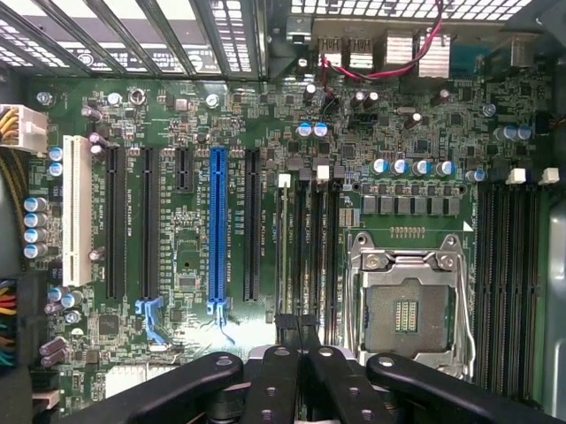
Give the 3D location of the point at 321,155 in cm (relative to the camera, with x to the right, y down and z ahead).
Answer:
(2.4, -3.8, 21.5)

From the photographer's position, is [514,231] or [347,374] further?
[514,231]

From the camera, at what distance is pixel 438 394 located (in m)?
0.085

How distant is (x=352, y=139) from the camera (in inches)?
8.46

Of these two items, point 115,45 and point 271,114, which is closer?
point 115,45

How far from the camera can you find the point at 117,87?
210 millimetres

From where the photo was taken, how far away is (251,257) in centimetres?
21.3

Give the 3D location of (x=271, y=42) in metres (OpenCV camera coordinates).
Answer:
(-0.006, -0.100, 0.199)

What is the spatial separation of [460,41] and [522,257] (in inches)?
5.41

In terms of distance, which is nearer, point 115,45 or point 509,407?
point 509,407

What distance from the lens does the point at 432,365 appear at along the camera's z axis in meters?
0.214

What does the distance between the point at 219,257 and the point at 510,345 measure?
0.191 metres

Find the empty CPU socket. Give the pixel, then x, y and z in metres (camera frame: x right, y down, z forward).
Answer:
(409, 305), at (0.079, 0.055, 0.215)

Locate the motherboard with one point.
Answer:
[178, 266]

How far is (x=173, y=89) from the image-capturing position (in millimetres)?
211

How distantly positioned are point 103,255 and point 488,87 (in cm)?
26.0

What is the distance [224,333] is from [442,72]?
0.195 m

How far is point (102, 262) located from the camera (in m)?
0.212

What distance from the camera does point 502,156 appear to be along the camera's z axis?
8.59 inches
